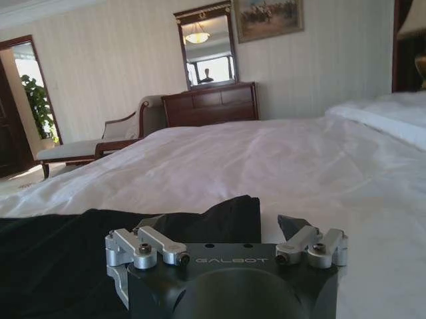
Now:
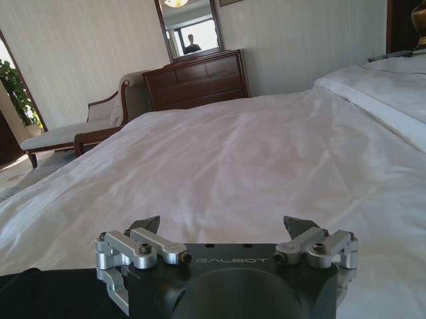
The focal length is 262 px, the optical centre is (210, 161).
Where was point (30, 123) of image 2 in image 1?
[46, 137]
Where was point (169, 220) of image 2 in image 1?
[205, 192]
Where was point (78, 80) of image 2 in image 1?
[99, 99]
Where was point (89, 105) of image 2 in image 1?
[106, 123]
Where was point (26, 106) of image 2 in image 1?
[44, 121]
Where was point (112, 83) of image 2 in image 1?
[130, 105]
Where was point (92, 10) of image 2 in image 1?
[121, 39]
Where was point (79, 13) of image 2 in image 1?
[109, 40]
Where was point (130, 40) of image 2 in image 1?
[153, 67]
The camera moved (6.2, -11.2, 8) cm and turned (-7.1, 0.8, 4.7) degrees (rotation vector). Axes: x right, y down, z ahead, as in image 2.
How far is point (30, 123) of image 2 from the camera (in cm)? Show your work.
Match in image 1: (46, 137)
Lens distortion: small
Corrected for the turn = (46, 137) rotated by (7.1, -0.8, -4.7) degrees = (35, 118)
Shift in x = 35 - 30 = 5 px, too small to triangulate
Depth by eye ≈ 486.5 cm
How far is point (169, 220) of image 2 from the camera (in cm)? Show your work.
Match in image 1: (205, 192)
Lens distortion: small
Corrected for the turn = (205, 192) rotated by (7.1, -0.8, -4.7) degrees = (203, 160)
Shift in y = 160 - 220 = -60 px
Pixels from centre = 160 - 161 = -1 px
Depth = (focal length · move down - pixels from centre · move ahead) / shift = (262 · (-11.2) - (-1) · 8) / (-60) = (-2934.4 - (-8)) / (-60) = -2926.4 / (-60) = 48.8 cm
